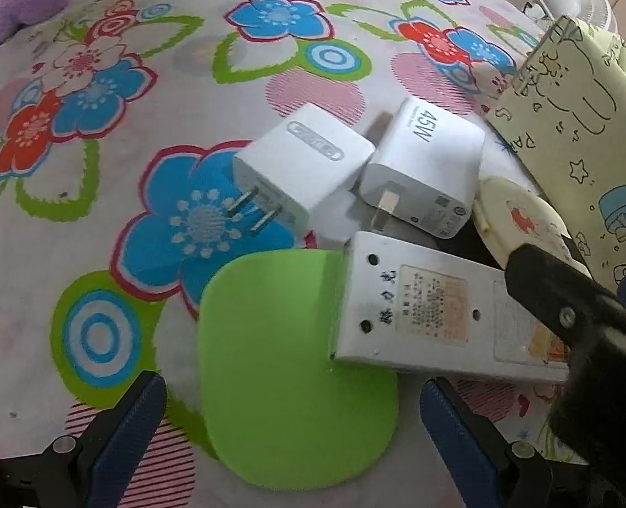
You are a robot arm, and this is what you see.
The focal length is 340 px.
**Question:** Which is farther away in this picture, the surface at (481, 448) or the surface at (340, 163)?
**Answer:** My answer is the surface at (340, 163).

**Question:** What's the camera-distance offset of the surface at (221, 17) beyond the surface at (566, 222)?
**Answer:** By about 3.8cm.

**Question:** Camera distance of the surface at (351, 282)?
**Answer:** I'd say 10.8cm.

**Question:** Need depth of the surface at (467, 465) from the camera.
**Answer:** Maybe 7.1cm.

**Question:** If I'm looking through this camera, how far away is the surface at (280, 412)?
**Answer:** Roughly 10.9cm.

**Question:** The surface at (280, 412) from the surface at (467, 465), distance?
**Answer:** They're about 6.6cm apart.

